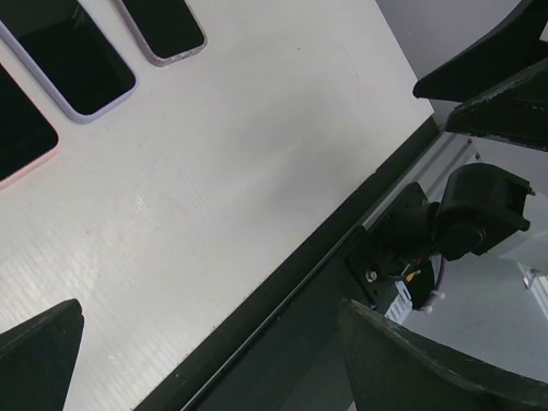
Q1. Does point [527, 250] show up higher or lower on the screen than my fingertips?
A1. higher

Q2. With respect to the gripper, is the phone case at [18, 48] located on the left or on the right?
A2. left

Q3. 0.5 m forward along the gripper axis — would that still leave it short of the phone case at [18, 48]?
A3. no

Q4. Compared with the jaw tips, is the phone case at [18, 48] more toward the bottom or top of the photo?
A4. top

